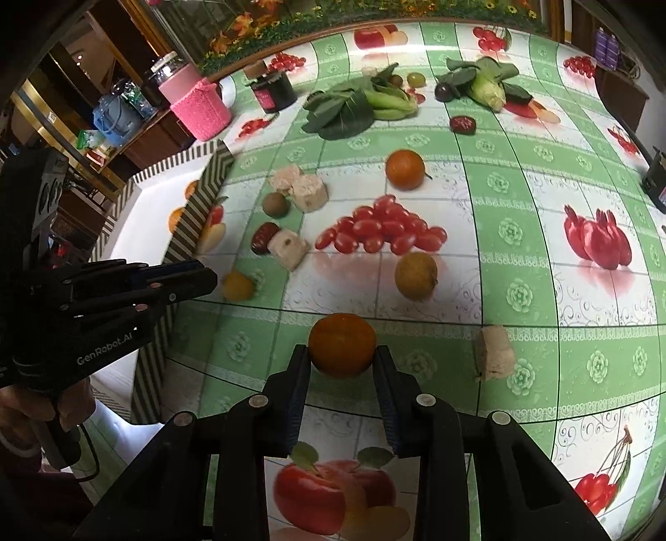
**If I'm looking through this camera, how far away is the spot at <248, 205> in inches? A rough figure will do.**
9 inches

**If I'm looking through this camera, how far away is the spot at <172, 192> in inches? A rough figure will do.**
11 inches

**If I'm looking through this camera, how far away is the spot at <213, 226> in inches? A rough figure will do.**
9 inches

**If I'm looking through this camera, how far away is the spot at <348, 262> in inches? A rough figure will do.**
7 inches

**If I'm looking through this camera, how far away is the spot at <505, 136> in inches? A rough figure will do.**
7 inches

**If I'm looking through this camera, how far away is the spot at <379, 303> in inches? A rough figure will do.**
6 inches

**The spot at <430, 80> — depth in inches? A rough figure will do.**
10 inches

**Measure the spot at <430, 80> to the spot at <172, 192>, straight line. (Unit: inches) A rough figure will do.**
16 inches

